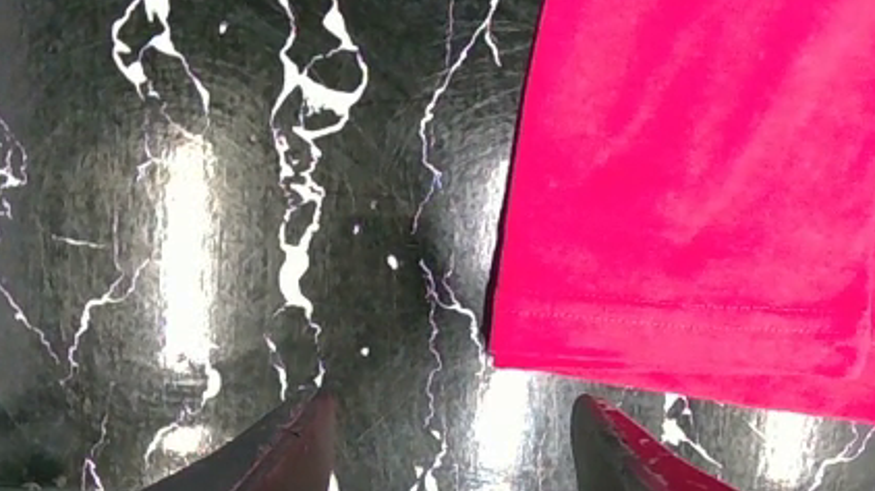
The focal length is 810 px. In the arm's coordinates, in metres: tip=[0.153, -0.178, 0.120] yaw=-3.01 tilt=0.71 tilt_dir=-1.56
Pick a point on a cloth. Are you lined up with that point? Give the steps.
Cloth: at (820, 133)
Where the gripper would land if it went straight down: (419, 319)
Gap right in the image ≈ 0.124 m
Gap up in the image ≈ 0.061 m
Image right, in the arm's axes = (cos(yaw), sin(yaw)) = (cos(-3.01), sin(-3.01)) = (-0.991, -0.131)
Image up, in the arm's axes = (-sin(yaw), cos(yaw)) = (0.131, -0.991)
Move = gap right × image right + gap up × image up = 0.124 × (-0.991, -0.131) + 0.061 × (0.131, -0.991) = (-0.115, -0.077) m
Target = tip + move = (0.153, -0.178) + (-0.115, -0.077) = (0.038, -0.255) m
Distance to move = √((-0.115)² + (-0.077)²) = 0.138 m
Lined up (within 0.02 m)? 0.138 ≥ 0.02, so no
